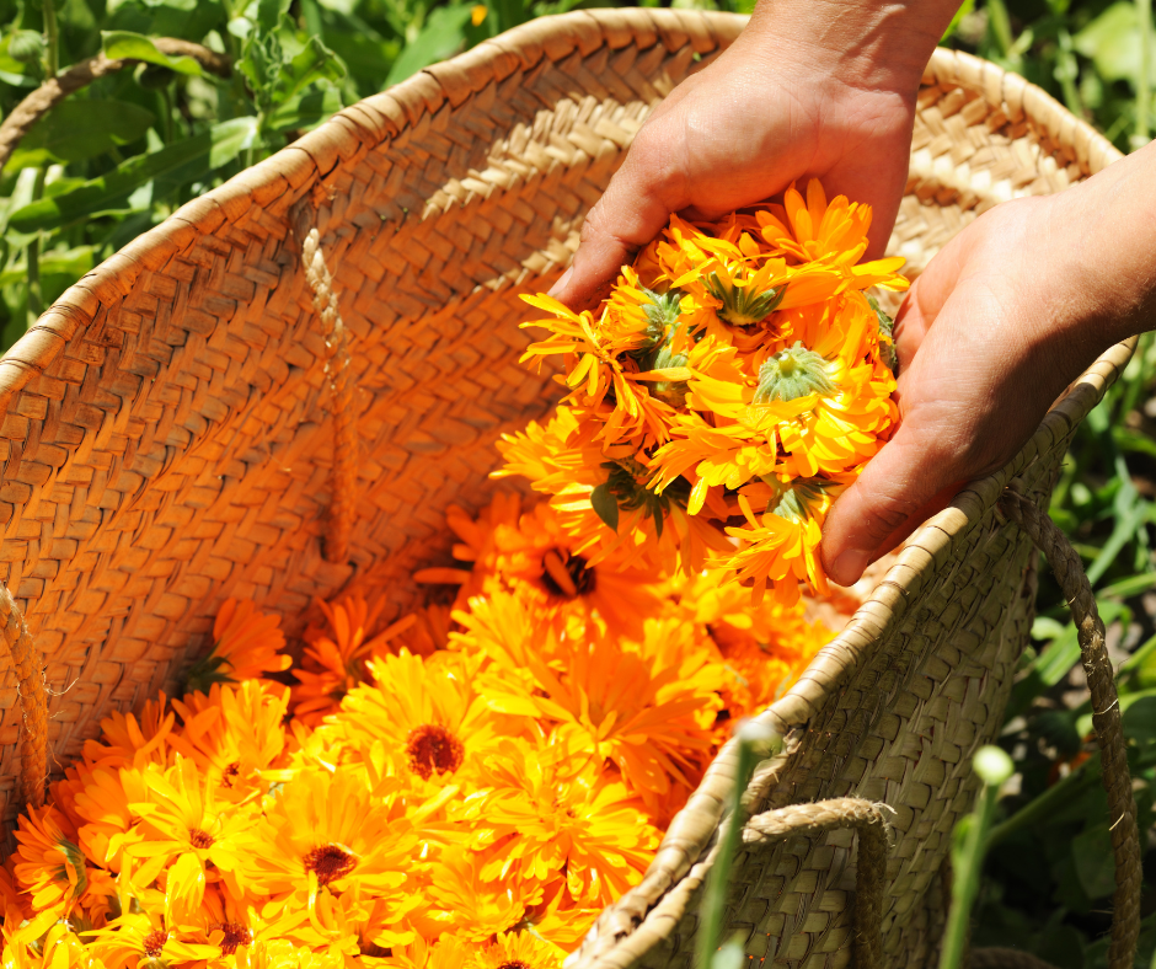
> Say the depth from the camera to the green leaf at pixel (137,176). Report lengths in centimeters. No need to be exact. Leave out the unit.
53
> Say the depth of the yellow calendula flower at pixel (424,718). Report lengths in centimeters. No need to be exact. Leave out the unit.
49
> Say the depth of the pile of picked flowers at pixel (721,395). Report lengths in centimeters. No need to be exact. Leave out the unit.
41
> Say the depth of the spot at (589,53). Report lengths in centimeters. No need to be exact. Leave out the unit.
53
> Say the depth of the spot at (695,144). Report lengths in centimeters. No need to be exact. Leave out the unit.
46
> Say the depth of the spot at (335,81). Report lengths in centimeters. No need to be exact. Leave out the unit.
53
